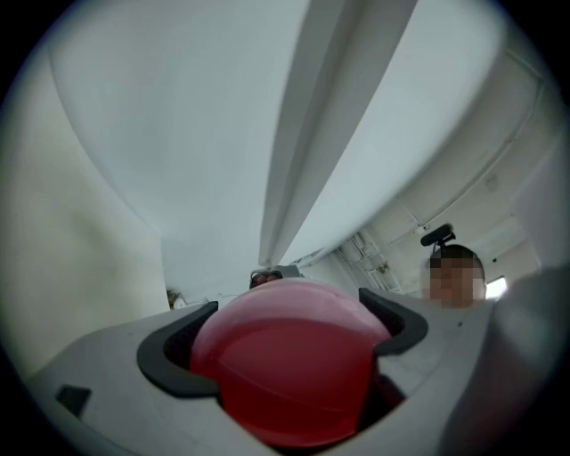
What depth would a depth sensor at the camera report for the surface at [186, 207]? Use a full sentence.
The camera sees the surface at [186, 207] at a depth of 0.495 m.

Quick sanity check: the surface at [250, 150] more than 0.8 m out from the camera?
no

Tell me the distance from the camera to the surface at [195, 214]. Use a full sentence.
From the look of it, the surface at [195, 214] is 0.553 m from the camera.

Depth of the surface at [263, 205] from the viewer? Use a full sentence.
The distance from the camera to the surface at [263, 205] is 0.767 m.

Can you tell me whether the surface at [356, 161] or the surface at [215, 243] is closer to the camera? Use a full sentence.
Between the surface at [356, 161] and the surface at [215, 243], the one more in the foreground is the surface at [356, 161].

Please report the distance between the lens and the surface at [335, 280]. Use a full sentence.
The surface at [335, 280] appears at a camera distance of 2.808 m.

